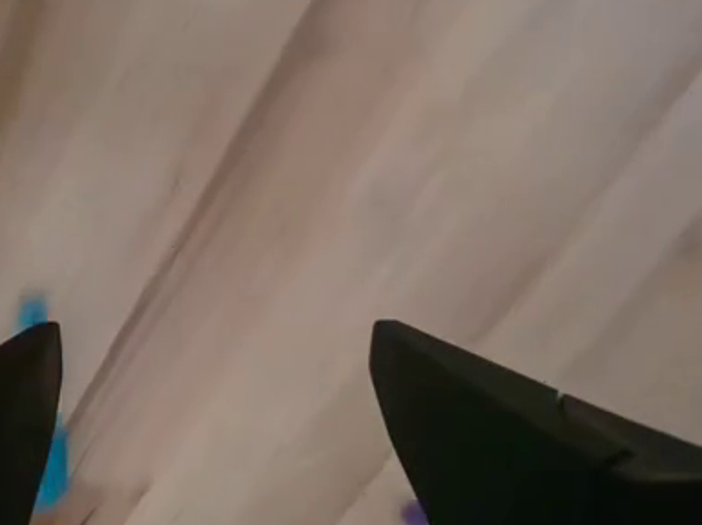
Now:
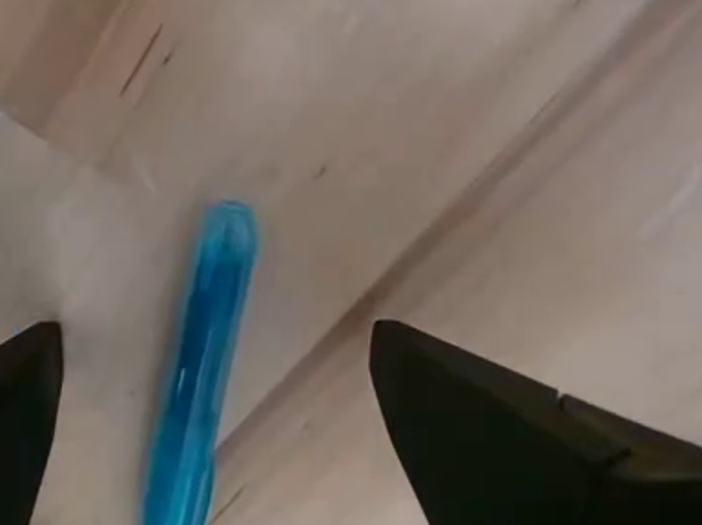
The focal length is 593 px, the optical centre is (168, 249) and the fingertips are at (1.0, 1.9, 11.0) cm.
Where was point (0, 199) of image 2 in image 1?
out of view
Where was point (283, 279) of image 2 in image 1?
[76, 324]
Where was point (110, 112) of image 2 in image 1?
out of view
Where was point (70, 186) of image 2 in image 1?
out of view
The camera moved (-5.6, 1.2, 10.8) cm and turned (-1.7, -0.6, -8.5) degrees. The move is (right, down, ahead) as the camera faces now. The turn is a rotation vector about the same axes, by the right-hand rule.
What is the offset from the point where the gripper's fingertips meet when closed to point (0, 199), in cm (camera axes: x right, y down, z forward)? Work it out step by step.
Same point in image 1: out of view, so can't triangulate
Depth ≈ 9.8 cm
Right of the camera = (x - centre x) × depth / focal length = (0 - 168) × 9.8 / 593 = -2.8 cm
Down from the camera = (y - centre y) × depth / focal length = (199 - 249) × 9.8 / 593 = -0.8 cm
Offset = (right, down, depth) - fingertips = (-2.8, -0.8, 9.8) - (1.0, 1.9, 11.0) = (-3.8, -2.7, -1.2) cm
Between the fingers? no
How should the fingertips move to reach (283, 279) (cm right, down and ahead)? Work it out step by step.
Same point in image 1: (76, 324)
Lens distortion: small
Corrected for the turn = (76, 324) rotated by (1.7, 0.6, 8.5) degrees = (74, 292)
Shift in x = 74 - 283 = -209 px
Pixels from centre = 74 - 168 = -94 px
Depth = (focal length × move right - pixels from centre × move ahead) / shift = (593 × (-5.6) - (-94) × 10.8) / (-209) = (-3320.8 - (-1015.2)) / (-209) = -2305.6 / (-209) = 11.0 cm
Right of the camera = (x - centre x) × depth / focal length = (283 - 168) × 11.0 / 593 = 2.1 cm
Down from the camera = (y - centre y) × depth / focal length = (279 - 249) × 11.0 / 593 = 0.6 cm
Offset = (right, down, depth) - fingertips = (2.1, 0.6, 11.0) - (1.0, 1.9, 11.0) = (1.1, -1.3, 0.0) cm
Between the fingers? maybe
